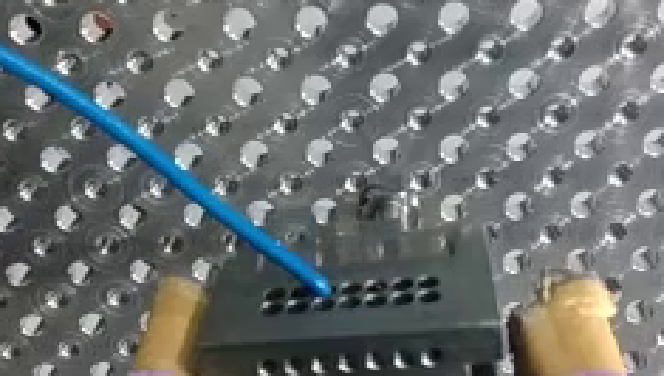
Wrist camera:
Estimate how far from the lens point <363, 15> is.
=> 23.6 cm
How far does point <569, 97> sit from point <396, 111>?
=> 5.0 cm
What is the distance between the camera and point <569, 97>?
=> 24.3 cm
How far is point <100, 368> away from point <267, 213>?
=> 8.8 cm
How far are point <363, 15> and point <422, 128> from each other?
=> 3.8 cm
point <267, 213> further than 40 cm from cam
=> no
